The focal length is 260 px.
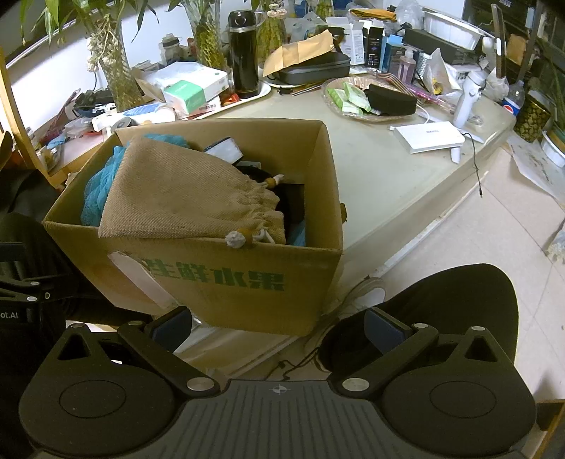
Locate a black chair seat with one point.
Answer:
(441, 310)

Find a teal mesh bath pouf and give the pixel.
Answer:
[97,183]

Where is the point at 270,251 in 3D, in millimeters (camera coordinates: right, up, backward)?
(-5, -4, -152)

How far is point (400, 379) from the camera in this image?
0.06 meters

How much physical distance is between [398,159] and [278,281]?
0.41 m

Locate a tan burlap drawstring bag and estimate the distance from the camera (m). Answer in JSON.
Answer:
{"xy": [190, 197], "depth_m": 0.165}

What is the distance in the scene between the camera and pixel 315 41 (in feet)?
1.71

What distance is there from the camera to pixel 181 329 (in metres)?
0.12

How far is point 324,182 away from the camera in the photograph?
0.21 m

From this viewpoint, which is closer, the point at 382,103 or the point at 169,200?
the point at 169,200

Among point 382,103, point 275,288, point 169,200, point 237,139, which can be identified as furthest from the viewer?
point 382,103

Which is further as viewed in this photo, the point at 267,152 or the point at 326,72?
the point at 326,72

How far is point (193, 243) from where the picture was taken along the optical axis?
0.15m

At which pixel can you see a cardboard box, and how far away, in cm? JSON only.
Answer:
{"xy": [226, 279], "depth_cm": 18.0}

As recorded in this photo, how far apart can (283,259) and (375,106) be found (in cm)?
52.3

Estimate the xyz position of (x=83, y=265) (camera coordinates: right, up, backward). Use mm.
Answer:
(-186, -20, -202)

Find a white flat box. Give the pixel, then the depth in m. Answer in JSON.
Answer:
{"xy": [427, 136], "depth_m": 0.453}

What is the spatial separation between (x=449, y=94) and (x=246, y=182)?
2.243 ft

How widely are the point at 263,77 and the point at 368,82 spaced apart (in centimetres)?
28.7

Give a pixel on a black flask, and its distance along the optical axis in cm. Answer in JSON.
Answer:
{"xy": [243, 53], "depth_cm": 48.2}

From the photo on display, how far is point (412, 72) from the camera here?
0.59 meters

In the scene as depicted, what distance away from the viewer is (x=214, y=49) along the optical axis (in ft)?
1.77

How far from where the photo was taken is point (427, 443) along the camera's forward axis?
0.04 metres
